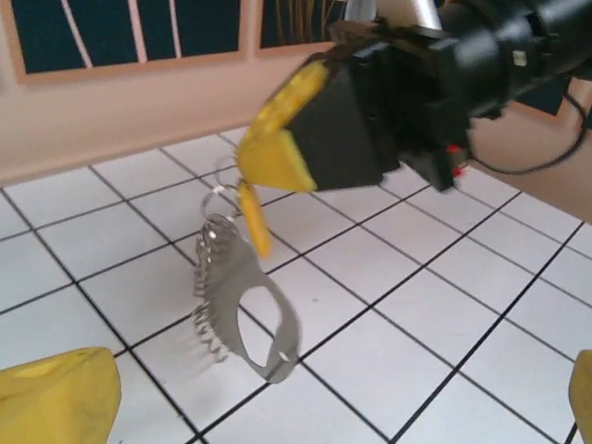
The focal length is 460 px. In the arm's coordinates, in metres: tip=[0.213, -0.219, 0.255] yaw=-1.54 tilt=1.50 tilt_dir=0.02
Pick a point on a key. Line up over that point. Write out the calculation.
Key: at (256, 219)
Spot straight below the gripper: below the picture
Gap right in the picture ~ -0.036 m
Gap up in the picture ~ 0.136 m
Picture right, in the arm's axes = (cos(yaw), sin(yaw)) = (cos(-1.54), sin(-1.54)) = (0.031, -1.000)
Picture up, in the arm's axes = (-sin(yaw), cos(yaw)) = (1.000, 0.031)
Move = gap right * picture right + gap up * picture up = -0.036 * (0.031, -1.000) + 0.136 * (1.000, 0.031) = (0.135, 0.040) m
New position = tip + move = (0.213, -0.219) + (0.135, 0.040) = (0.348, -0.179) m
Length of the move = sqrt(0.135**2 + 0.040**2) = 0.141 m
Lined up to begin with (within 0.02 m)? 0.141 >= 0.02, so no
